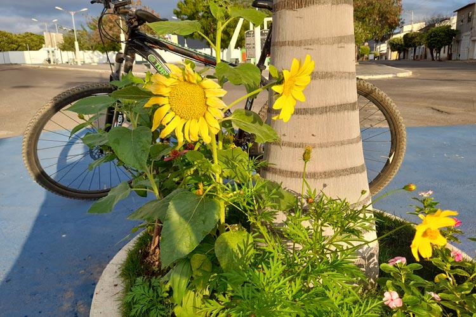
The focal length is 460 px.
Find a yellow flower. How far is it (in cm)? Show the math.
Pixel: (186, 104)
Edges: (152, 75), (217, 132)
Span in pixels = √((217 - 152)² + (132 - 75)²) = 86 px
Actual span ≈ 18.3 cm
Depth = focal length · actual span / span in pixels = 460 · 18.3 / 86 = 97.9 cm
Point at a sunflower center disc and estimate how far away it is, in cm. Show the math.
Pixel: (188, 101)
Edges: (173, 87), (203, 115)
Span in pixels = √((203 - 173)² + (115 - 87)²) = 41 px
Actual span ≈ 8.7 cm
Depth = focal length · actual span / span in pixels = 460 · 8.7 / 41 = 97.6 cm
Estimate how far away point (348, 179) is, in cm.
119.6
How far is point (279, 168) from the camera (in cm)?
121.2
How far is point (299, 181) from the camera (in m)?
1.191
